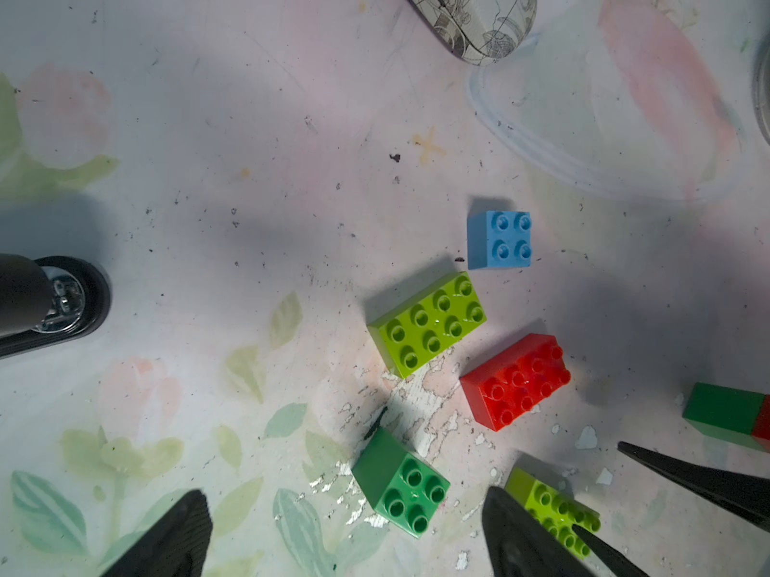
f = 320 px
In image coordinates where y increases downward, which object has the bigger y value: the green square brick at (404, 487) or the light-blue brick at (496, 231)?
The green square brick.

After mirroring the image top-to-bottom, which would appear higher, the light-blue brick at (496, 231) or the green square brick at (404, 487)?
The green square brick.

